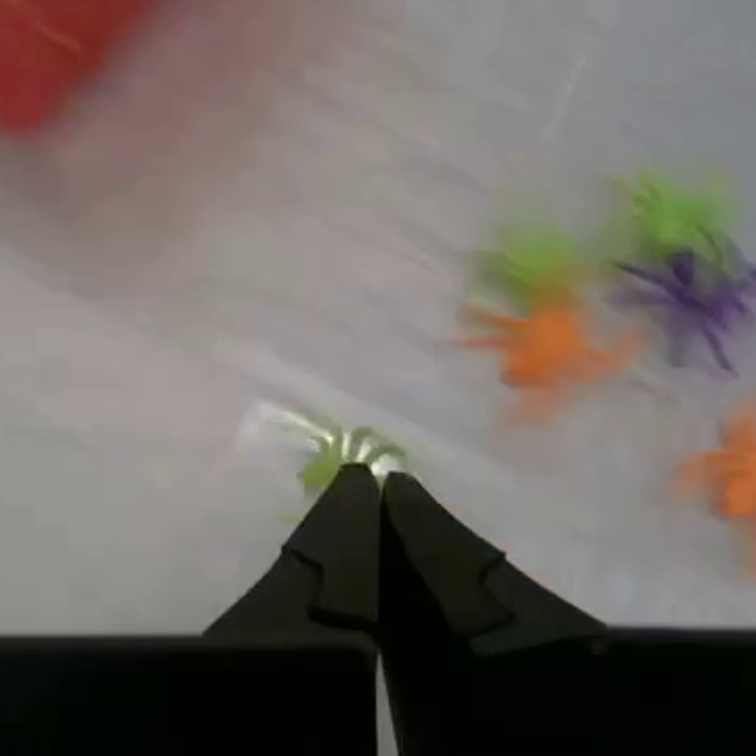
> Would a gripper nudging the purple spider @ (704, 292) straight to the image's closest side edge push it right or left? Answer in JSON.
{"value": "right"}
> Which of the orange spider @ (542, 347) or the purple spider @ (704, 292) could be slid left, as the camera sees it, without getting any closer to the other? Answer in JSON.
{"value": "the orange spider"}
